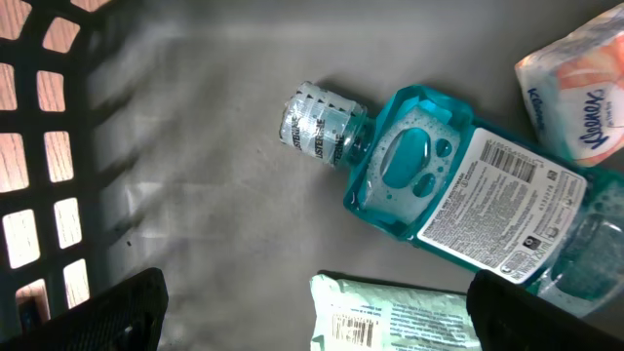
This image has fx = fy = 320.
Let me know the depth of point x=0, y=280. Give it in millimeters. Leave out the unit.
136
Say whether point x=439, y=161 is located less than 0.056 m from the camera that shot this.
no
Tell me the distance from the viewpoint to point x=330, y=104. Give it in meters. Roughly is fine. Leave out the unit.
0.14
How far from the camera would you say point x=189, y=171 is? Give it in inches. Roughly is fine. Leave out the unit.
7
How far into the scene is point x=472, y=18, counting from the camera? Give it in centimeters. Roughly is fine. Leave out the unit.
16
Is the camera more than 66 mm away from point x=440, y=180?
yes
